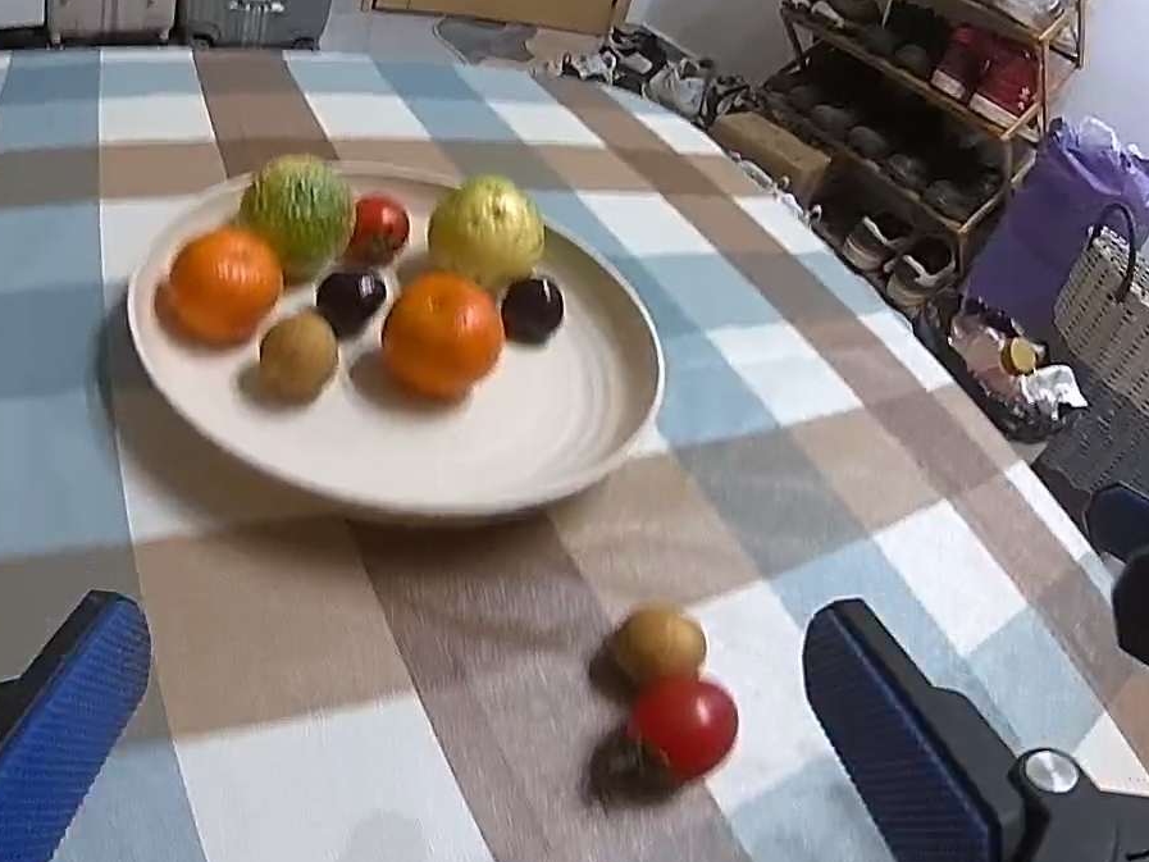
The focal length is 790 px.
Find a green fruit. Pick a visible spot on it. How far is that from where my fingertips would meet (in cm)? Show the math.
Where the fingertips would meet: pixel (472, 577), depth ~ 13.1 cm
Green fruit: pixel (299, 209), depth ~ 29.6 cm
Ahead = object depth - fingertip depth = 29.6 - 13.1 = 16.5 cm
Right of the fingertips ~ -6.7 cm
Down from the fingertips ~ -9.7 cm
Total distance = sqrt(ahead**2 + right**2 + down**2) = sqrt(16.5**2 + (-6.7)**2 + (-9.7)**2) = 20.3 cm
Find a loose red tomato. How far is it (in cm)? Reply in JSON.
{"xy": [683, 725], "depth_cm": 18.0}
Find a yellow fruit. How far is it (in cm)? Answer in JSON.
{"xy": [487, 232], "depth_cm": 31.2}
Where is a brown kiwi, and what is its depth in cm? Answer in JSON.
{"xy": [660, 642], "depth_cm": 20.4}
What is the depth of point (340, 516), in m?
0.24
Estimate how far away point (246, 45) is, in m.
1.64
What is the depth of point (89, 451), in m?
0.23
